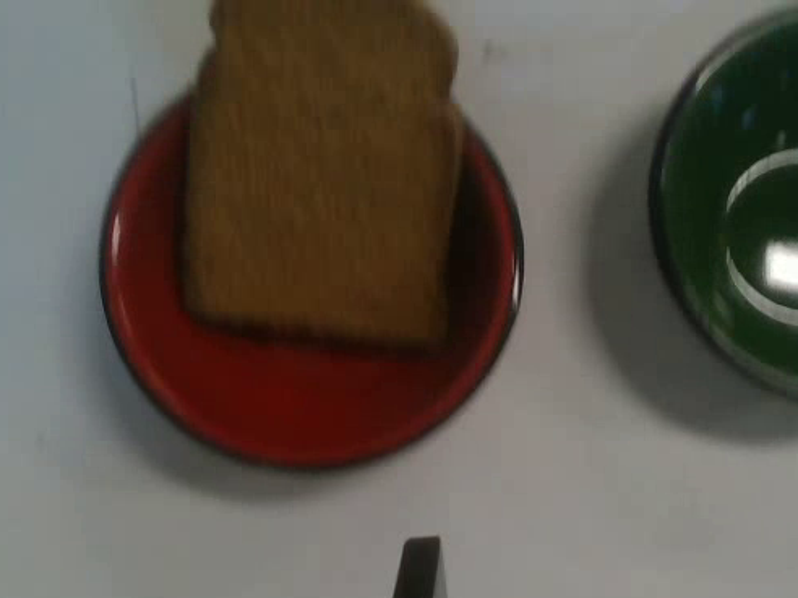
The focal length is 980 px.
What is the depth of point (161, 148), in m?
0.373
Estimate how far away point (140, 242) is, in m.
0.373
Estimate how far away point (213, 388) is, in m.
0.380
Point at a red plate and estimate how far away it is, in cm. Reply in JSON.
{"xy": [286, 404], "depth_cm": 39.2}
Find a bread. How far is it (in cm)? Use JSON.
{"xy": [330, 128], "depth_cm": 37.6}
